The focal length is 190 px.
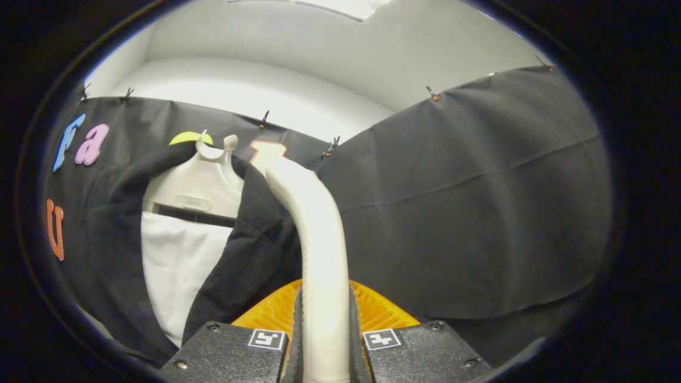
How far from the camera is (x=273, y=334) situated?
5.5 centimetres

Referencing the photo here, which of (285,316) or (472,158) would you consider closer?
(285,316)

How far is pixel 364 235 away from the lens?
1.951 feet

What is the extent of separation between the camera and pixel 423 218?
0.453 m

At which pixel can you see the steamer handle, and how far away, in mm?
(318, 255), 109 mm

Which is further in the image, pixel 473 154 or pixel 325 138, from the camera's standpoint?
pixel 325 138

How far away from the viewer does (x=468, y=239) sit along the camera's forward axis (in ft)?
1.130

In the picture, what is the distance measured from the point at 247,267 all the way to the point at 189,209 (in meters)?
0.108

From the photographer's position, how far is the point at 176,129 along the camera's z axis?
1.780 feet

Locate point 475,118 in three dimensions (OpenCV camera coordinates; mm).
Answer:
(367, -233, 386)

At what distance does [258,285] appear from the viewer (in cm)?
16.5

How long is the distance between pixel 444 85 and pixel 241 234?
7.730 feet

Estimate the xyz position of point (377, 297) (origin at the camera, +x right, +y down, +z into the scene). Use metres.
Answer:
(0.025, 0.076, 0.102)

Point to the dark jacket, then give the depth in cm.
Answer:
[252,249], 17.9 cm

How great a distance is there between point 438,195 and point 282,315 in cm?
45.9

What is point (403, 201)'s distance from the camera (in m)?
0.521

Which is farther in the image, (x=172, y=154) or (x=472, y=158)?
(x=472, y=158)

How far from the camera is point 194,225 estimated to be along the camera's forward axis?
16.8 centimetres

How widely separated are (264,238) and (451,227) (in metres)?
0.394
